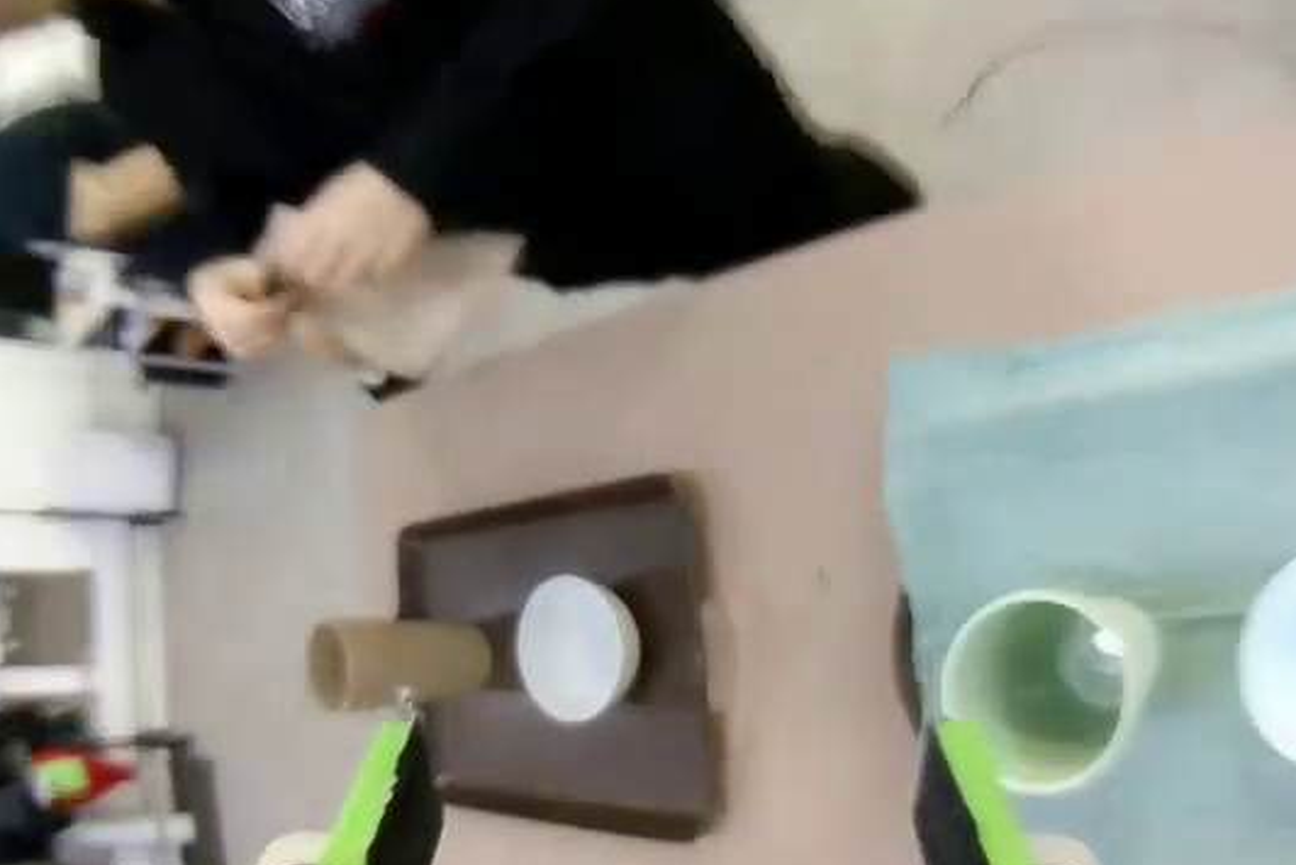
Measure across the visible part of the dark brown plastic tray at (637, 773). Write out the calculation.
True span: about 28.7 cm
Edges: (546, 499), (571, 824)
Span in pixels = sqrt((571 - 546)^2 + (824 - 499)^2) = 326 px
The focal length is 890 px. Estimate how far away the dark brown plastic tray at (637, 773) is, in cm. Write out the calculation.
Distance from the camera = focal length * true span / span in pixels = 890 * 28.7 / 326 = 78.4 cm
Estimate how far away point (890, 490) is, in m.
0.548
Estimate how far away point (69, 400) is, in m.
3.943
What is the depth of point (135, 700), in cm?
414.6
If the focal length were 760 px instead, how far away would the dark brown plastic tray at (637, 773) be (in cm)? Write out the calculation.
Distance from the camera = focal length * true span / span in pixels = 760 * 28.7 / 326 = 66.9 cm
